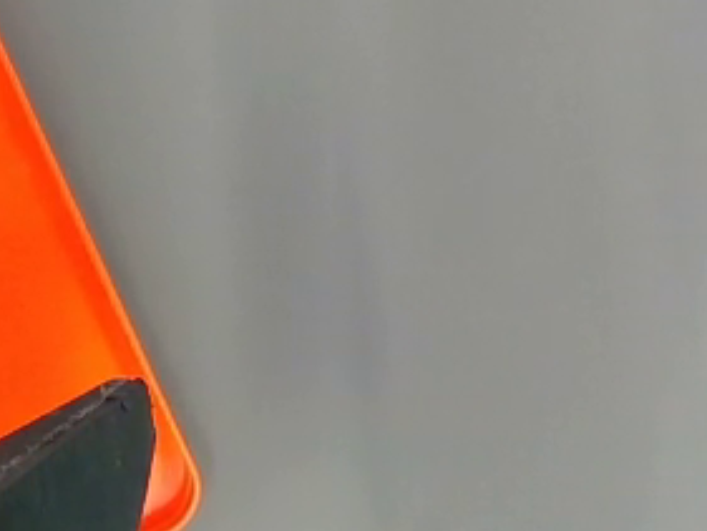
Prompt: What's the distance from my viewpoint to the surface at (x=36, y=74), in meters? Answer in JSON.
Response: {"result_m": 0.302}

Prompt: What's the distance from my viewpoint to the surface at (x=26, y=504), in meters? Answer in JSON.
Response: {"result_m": 0.107}

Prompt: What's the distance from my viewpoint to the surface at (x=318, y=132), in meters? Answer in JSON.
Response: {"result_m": 0.325}

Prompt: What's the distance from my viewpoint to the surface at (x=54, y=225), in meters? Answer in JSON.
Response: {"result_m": 0.298}

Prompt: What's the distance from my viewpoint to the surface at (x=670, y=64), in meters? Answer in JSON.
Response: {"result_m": 0.363}

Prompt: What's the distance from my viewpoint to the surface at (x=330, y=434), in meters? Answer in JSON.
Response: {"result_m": 0.321}

